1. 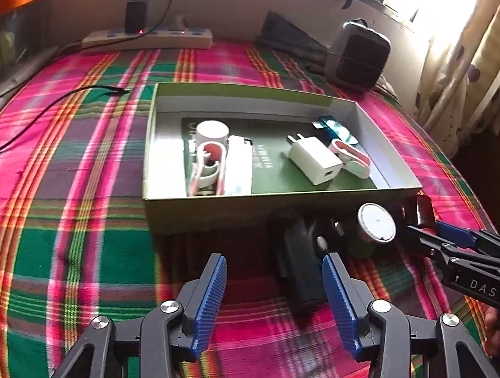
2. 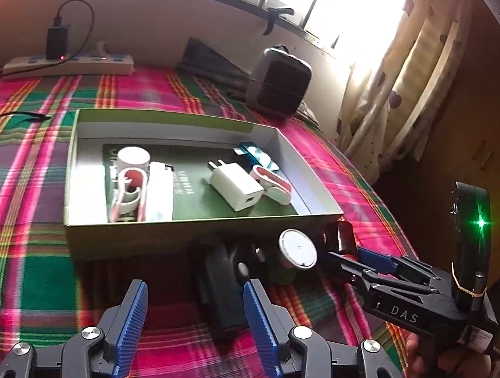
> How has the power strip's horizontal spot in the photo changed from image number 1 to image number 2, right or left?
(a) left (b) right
a
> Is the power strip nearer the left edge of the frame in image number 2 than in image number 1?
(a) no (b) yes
b
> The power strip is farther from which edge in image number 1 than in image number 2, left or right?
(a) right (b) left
b
